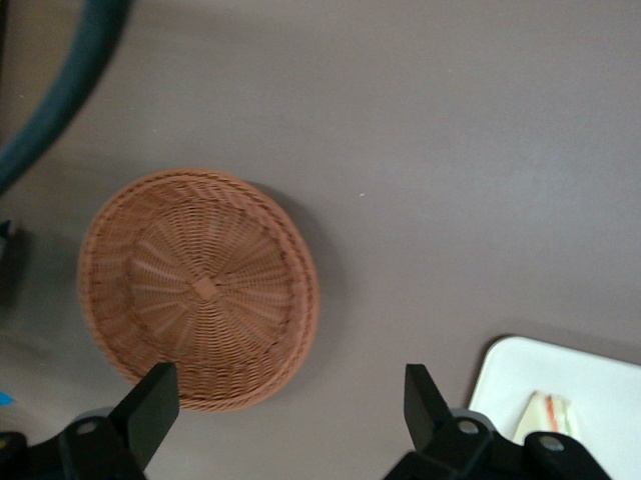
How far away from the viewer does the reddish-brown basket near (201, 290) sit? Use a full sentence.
The reddish-brown basket near (201, 290) appears at a camera distance of 0.488 m.
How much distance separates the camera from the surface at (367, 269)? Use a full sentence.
From the viewpoint of this photo, the surface at (367, 269) is 0.472 m away.
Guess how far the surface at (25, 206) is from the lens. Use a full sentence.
Looking through the camera, the surface at (25, 206) is about 0.518 m away.
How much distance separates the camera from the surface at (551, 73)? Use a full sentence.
The picture puts the surface at (551, 73) at a depth of 0.411 m.
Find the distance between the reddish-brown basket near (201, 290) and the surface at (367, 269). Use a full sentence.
The distance of the reddish-brown basket near (201, 290) from the surface at (367, 269) is about 0.208 m.
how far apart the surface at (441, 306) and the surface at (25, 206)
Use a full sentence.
Taking depth into account, the surface at (441, 306) and the surface at (25, 206) are 0.559 m apart.
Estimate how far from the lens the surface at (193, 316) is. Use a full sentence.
From the viewpoint of this photo, the surface at (193, 316) is 0.497 m away.
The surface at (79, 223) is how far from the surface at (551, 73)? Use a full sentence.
The direct distance between the surface at (551, 73) and the surface at (79, 223) works out to 0.595 m.
